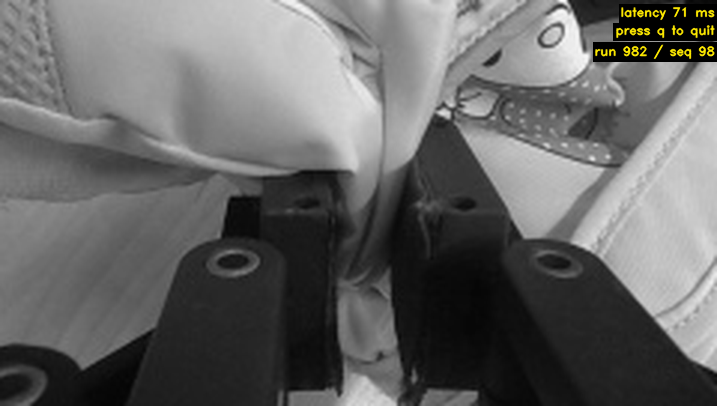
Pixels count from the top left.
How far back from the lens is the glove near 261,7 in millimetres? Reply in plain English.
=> Roughly 78 mm.
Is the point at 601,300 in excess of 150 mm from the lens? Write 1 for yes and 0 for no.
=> 0
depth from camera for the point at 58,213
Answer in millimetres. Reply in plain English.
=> 220 mm, roughly.
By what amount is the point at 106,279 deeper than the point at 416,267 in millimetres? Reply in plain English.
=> By about 138 mm.
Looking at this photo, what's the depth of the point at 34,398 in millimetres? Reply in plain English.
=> Roughly 54 mm from the viewpoint.
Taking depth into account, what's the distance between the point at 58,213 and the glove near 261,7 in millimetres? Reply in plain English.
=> That's roughly 173 mm.
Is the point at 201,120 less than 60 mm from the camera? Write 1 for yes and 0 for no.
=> 0
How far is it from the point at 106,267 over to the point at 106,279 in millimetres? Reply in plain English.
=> My estimate is 4 mm.
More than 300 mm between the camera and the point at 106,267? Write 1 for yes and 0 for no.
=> 0
